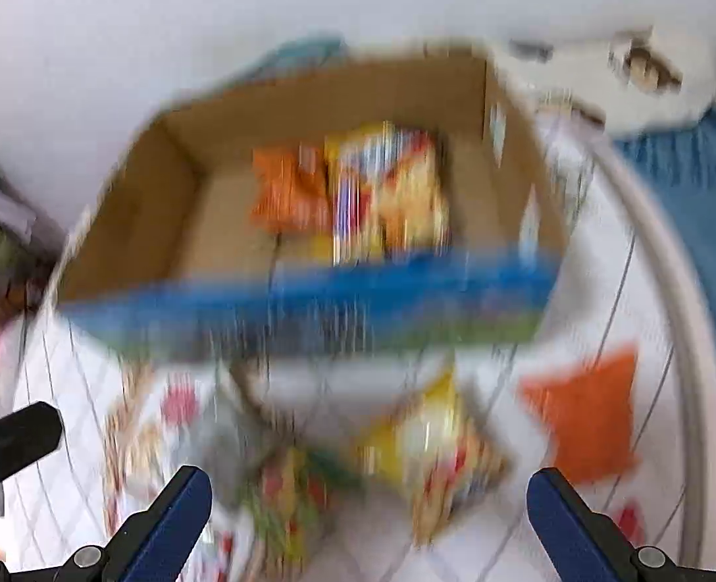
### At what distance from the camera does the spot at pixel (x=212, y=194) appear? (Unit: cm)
Around 41.9 cm.

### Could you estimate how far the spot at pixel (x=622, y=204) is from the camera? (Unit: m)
Around 0.308 m.

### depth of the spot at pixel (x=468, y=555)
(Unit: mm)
Around 212 mm.

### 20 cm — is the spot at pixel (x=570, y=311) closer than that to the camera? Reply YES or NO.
NO.

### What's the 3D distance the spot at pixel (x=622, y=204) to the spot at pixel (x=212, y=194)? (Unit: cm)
Around 41.1 cm.

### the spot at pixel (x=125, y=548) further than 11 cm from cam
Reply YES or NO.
NO.

